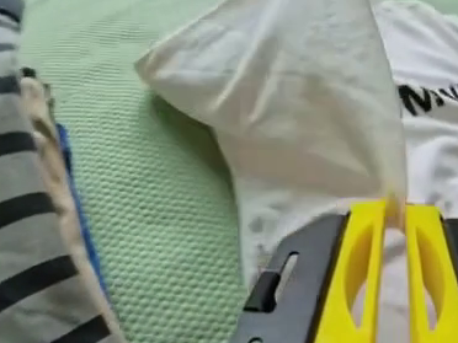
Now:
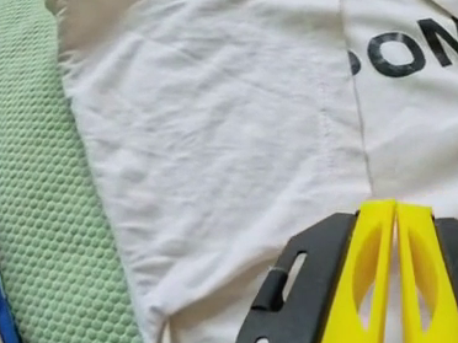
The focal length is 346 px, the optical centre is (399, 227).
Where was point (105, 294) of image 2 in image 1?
[190, 246]
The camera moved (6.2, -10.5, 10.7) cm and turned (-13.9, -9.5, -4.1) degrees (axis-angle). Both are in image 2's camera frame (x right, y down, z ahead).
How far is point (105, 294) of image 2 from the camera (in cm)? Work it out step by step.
Match in image 1: (190, 246)
Lens distortion: too large to triangulate
Depth ≈ 17.5 cm
